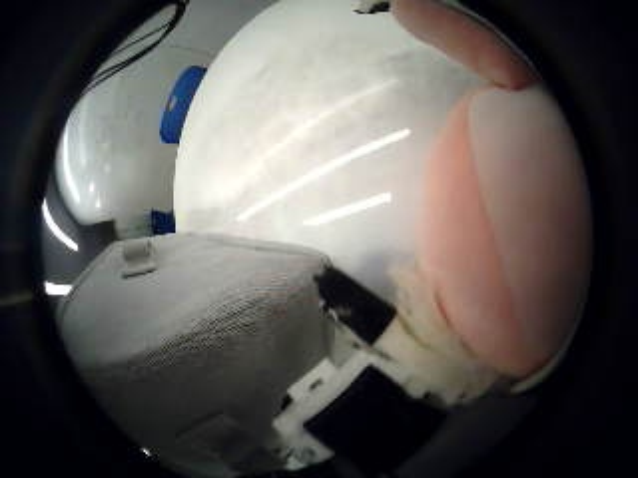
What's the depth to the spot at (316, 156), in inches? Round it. 3
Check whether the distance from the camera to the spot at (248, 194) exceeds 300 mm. no
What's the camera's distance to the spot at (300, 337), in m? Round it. 0.07
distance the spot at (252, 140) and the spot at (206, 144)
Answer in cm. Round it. 14
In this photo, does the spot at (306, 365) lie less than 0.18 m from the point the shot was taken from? yes
